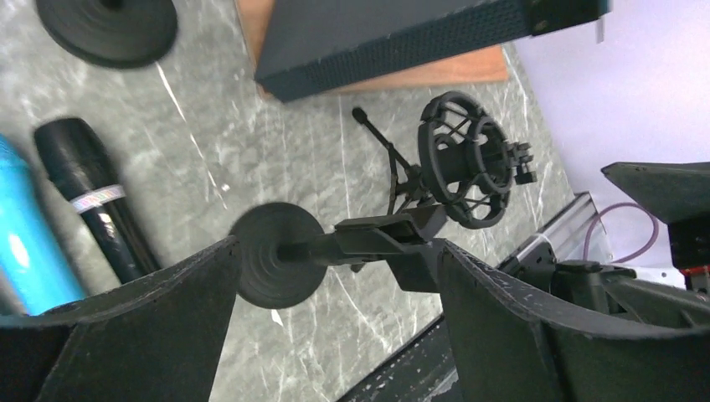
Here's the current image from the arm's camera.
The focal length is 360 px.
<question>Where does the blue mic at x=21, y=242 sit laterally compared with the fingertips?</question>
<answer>22.9 cm to the left, approximately.</answer>
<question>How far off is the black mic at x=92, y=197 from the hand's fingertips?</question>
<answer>Looks like 23.4 cm.</answer>
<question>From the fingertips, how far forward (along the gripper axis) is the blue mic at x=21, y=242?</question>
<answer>It's 5.5 cm.</answer>
